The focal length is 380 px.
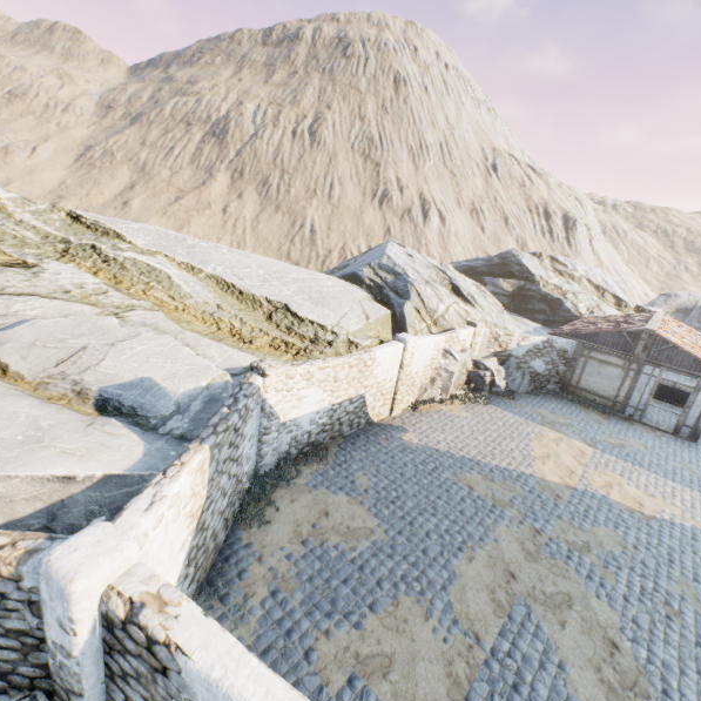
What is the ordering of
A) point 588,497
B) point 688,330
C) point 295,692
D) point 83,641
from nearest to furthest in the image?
point 295,692, point 83,641, point 588,497, point 688,330

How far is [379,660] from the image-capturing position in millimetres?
6449

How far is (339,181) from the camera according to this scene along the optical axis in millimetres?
50815

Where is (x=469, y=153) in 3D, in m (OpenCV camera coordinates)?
(19.70, -32.85, 62.24)

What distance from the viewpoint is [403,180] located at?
52828mm

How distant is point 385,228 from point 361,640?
4584 cm

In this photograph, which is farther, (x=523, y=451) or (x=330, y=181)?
(x=330, y=181)

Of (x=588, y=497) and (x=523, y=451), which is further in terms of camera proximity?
(x=523, y=451)

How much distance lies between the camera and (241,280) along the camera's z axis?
14.5 metres

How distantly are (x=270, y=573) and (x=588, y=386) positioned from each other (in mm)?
18604

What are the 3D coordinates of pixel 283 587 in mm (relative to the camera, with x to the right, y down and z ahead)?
(-1317, 4650, 7411)

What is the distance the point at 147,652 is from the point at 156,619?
0.33 metres

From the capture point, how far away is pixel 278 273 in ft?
53.4

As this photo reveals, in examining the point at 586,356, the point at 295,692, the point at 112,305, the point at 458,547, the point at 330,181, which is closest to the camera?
the point at 295,692

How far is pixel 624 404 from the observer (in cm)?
1866

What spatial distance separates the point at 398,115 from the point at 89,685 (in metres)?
70.3

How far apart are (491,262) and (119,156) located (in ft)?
166

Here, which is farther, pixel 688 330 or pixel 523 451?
pixel 688 330

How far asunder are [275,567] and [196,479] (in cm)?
311

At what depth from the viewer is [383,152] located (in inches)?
2163

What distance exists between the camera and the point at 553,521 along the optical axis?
1052 centimetres

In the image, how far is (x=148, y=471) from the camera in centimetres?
631

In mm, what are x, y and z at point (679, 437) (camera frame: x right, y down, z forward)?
(15235, 4022, 17439)
